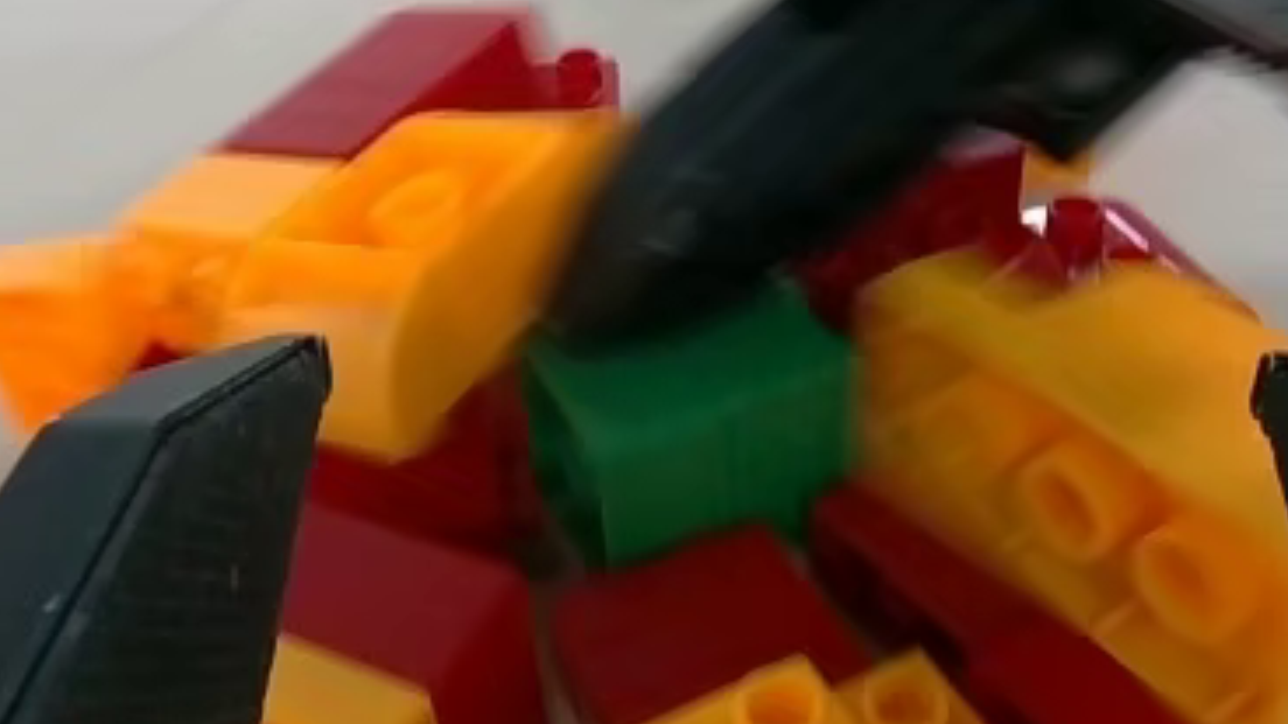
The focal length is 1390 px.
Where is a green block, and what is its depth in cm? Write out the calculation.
Location: (701, 428)
Opposite edges: (529, 445), (855, 400)
Size in pixels = sqrt((855 - 529)^2 + (445 - 400)^2) = 329 px
Real size ≈ 4.2 cm
Distance = focal length * real size / size in pixels = 1390 * 4.2 / 329 = 17.7 cm
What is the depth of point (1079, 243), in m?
0.177
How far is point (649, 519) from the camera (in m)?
0.169
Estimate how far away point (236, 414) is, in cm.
8.3
